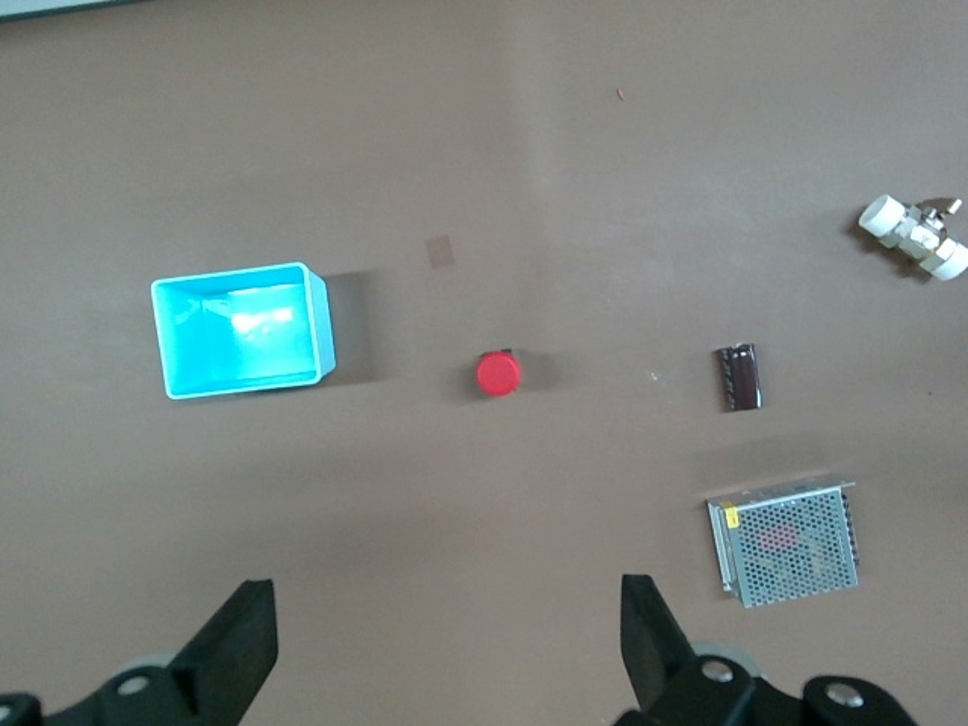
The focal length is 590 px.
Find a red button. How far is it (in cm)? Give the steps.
Pixel: (499, 371)
Edges: (477, 373), (521, 373)
Span in the image = 521 - 477 = 44 px
Real span ~ 3.8 cm
Depth = focal length * real span / span in the image = 590 * 3.8 / 44 = 51.0 cm
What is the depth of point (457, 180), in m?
0.575
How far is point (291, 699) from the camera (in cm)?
61.5
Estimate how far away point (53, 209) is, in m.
0.593
